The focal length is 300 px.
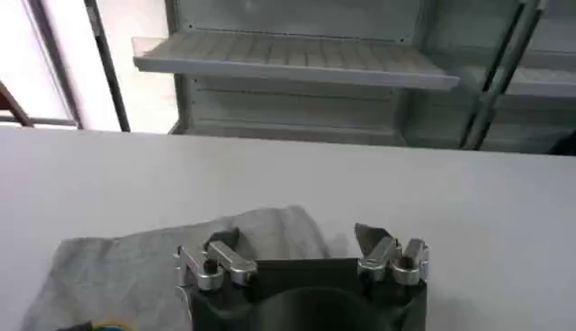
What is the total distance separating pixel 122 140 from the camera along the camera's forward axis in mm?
325

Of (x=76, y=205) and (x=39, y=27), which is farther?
(x=39, y=27)

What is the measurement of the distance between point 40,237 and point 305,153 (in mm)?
236

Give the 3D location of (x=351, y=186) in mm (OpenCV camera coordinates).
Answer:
(57, 15, 282)

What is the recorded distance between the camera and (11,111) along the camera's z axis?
128.7cm

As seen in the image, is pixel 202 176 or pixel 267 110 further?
pixel 267 110

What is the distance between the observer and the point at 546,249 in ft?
0.752

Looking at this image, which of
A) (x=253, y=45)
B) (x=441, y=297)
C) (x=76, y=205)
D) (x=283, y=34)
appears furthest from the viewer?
(x=283, y=34)

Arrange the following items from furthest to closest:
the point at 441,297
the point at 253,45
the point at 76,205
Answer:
the point at 253,45
the point at 76,205
the point at 441,297

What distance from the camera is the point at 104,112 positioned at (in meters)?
1.583

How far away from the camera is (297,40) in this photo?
1.036 meters

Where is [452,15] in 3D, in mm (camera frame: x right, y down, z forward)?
(495, -478, 907)

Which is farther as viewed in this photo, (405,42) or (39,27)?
(39,27)

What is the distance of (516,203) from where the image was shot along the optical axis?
274 millimetres

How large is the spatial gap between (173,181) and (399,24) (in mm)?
1047

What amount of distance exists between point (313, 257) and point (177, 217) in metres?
0.111

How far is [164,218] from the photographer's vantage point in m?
0.233

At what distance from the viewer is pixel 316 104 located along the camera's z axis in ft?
4.034

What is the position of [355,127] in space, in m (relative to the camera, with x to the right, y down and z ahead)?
(0.272, -0.188, 1.279)

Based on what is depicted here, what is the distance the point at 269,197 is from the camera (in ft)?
0.858

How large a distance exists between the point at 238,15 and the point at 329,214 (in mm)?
1031

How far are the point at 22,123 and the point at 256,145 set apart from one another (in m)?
1.594
